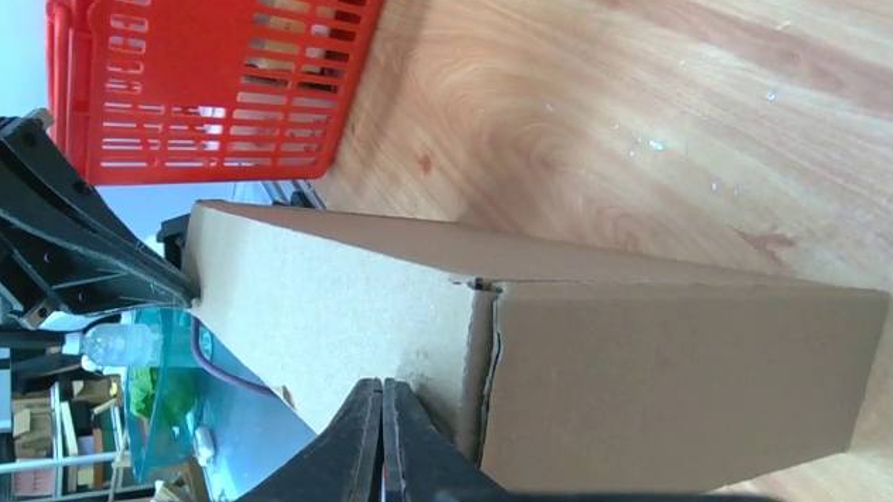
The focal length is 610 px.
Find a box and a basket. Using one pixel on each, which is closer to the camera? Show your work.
Box: pixel (612, 369), depth ≈ 13.8 cm
Basket: pixel (205, 71), depth ≈ 46.9 cm
Depths: 13.8 < 46.9
Closer to the camera: box
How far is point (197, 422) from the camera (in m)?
1.037
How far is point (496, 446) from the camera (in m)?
0.123
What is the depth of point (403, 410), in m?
0.114
